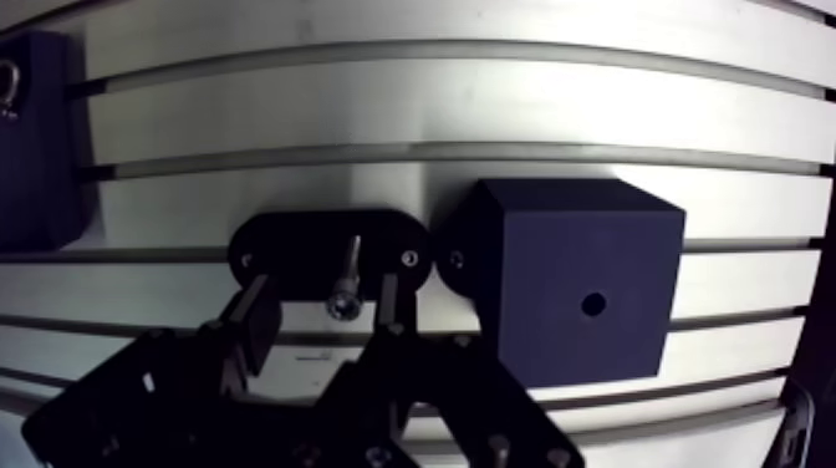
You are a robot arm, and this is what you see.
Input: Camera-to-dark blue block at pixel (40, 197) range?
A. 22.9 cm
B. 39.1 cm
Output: A. 22.9 cm
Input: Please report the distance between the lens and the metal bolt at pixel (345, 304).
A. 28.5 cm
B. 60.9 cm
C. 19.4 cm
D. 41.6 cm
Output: C. 19.4 cm
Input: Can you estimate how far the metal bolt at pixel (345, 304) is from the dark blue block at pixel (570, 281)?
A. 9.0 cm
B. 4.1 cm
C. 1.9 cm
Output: A. 9.0 cm
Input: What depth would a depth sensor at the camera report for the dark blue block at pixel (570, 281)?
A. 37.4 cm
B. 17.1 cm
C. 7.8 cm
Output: B. 17.1 cm
